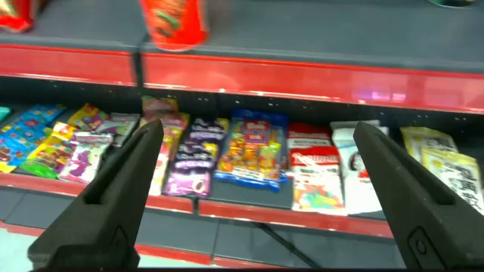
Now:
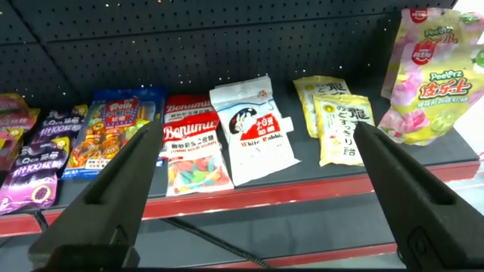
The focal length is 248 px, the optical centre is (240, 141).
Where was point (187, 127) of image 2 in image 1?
[313, 156]
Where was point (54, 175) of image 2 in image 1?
[206, 173]
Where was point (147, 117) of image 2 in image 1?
[276, 140]
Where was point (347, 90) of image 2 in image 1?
[454, 148]
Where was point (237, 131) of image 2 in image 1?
[355, 168]
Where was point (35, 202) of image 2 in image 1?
[195, 191]
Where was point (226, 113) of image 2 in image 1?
[346, 151]
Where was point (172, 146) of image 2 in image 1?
[301, 170]
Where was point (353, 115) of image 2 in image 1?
[459, 174]
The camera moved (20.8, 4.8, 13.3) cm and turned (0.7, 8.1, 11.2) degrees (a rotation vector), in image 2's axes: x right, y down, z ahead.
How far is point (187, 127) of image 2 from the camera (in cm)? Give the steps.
Same point in image 1: (313, 156)
Lens distortion: small
Corrected for the turn = (313, 156) rotated by (-0.7, -8.1, -11.2) degrees = (278, 148)
Parallax in x = 278 - 187 = 91 px
Pixels from centre = 278 - 240 = 38 px
Depth = (focal length · move right - pixels from centre · move ahead) / parallax = (248 · 20.8 - 38 · 13.3) / 91 = (5158.4 - 505.4) / 91 = 4653 / 91 = 51.1 cm
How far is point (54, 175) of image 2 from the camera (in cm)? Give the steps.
Same point in image 1: (206, 173)
Lens distortion: small
Corrected for the turn = (206, 173) rotated by (-0.7, -8.1, -11.2) degrees = (177, 187)
Parallax in x = 177 - 54 = 123 px
Pixels from centre = 177 - 240 = -63 px
Depth = (focal length · move right - pixels from centre · move ahead) / parallax = (248 · 20.8 - (-63) · 13.3) / 123 = (5158.4 - (-837.9)) / 123 = 5996.3 / 123 = 48.8 cm
